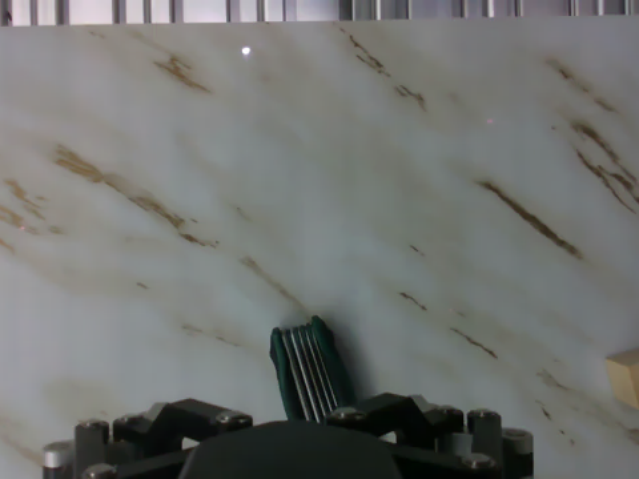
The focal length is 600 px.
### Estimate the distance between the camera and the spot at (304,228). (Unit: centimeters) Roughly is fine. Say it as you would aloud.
Forty-two centimetres

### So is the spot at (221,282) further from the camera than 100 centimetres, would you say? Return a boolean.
False

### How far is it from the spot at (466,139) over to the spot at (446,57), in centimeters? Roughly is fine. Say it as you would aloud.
Six centimetres

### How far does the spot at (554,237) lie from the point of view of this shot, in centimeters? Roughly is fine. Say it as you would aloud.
Forty-three centimetres

